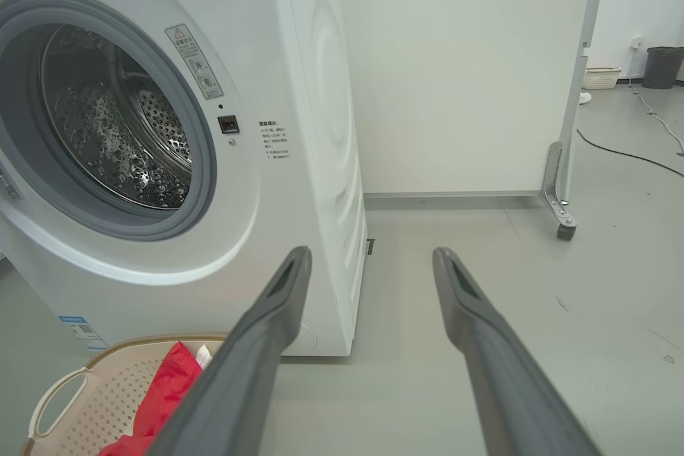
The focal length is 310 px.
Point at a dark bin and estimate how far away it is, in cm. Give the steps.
Pixel: (664, 66)
Endpoints: (646, 64), (679, 69)
Size in the image = √((679 − 646)² + (69 − 64)²) = 33 px
Actual size ≈ 22.2 cm
Depth = focal length × actual size ÷ size in the image = 310 × 22.2 ÷ 33 = 208.5 cm
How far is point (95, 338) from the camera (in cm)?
59.3
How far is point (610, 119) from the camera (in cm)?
161.9
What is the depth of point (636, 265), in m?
0.720
